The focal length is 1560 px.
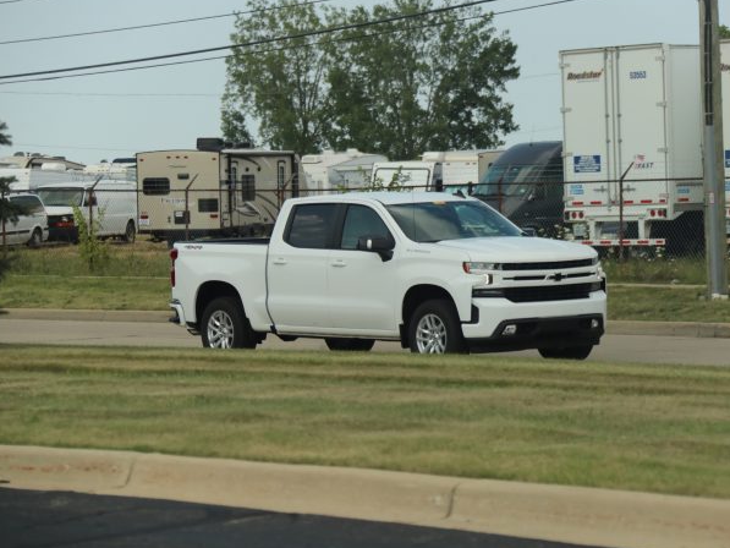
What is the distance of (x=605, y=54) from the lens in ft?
105

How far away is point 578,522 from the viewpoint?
7.94 meters

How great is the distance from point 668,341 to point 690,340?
0.44 metres

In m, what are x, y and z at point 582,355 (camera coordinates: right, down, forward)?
(2.35, 0.88, 16.77)

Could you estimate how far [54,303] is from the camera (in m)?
28.6

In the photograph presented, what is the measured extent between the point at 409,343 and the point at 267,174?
2918 cm

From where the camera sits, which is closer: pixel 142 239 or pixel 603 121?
pixel 603 121

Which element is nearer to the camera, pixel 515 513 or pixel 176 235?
pixel 515 513

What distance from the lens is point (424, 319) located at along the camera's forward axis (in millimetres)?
15936

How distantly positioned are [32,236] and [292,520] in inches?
1497

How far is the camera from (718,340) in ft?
69.4

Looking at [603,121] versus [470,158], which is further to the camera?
[470,158]

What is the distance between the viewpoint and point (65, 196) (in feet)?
159

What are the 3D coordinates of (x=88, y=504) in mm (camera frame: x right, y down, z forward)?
(-1595, 1331, 9032)

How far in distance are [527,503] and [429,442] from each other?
167cm

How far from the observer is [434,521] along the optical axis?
826cm

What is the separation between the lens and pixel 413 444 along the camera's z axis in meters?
9.63

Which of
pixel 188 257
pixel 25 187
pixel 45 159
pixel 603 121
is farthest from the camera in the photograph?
pixel 45 159

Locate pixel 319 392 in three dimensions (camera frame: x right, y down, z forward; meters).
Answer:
(-0.35, 0.92, 12.21)

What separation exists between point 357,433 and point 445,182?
40.4m

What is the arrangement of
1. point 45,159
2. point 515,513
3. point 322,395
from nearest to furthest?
point 515,513
point 322,395
point 45,159

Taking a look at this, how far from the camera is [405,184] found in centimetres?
4706

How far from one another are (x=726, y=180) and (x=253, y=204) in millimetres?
17102
